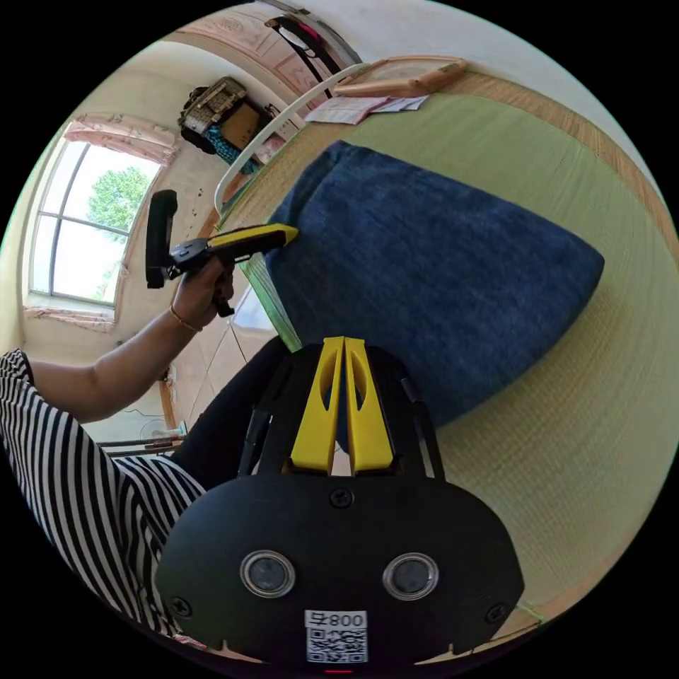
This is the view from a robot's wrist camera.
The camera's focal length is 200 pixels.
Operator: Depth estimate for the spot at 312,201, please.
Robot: Roughly 0.31 metres
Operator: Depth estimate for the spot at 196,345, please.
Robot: Roughly 2.43 metres
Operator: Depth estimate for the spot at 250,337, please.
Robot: Roughly 1.63 metres
